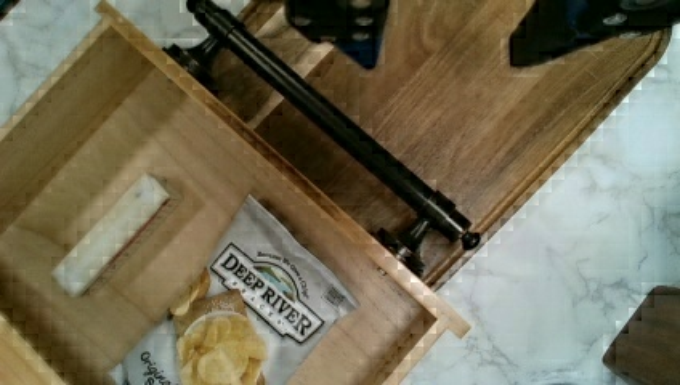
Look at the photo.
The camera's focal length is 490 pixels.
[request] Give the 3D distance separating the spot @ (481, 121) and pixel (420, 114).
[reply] 5.5 centimeters
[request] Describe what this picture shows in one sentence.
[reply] An open wooden drawer with a black bar handle holds a Deep River chip bag and a pale rectangular block, with a brown wooden board and a white marbled surface beside it.
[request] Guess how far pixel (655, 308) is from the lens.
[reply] 40.7 centimeters
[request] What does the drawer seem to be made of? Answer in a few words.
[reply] Light-colored wood
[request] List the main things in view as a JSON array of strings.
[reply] ["drawer", "black bar handle", "bag of chips", "pale block", "brown wooden board", "marbled surface", "black gripper parts", "dark brown object"]
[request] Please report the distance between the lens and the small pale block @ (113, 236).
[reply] 41.5 centimeters
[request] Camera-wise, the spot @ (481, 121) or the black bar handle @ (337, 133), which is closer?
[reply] the black bar handle
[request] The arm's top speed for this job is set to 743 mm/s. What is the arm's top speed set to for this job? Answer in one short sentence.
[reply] The arm's top speed is set to 743 mm/s.
